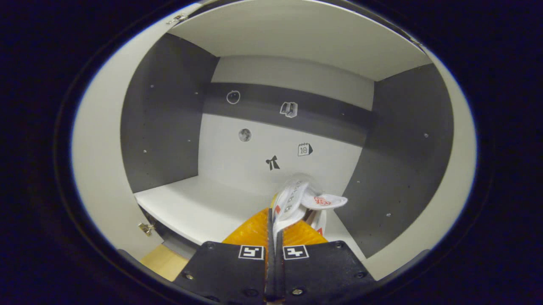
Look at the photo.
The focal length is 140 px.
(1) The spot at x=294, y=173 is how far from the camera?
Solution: approximately 37.1cm
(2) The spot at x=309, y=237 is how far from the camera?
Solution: approximately 8.4cm
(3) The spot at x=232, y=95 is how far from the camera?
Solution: approximately 34.1cm
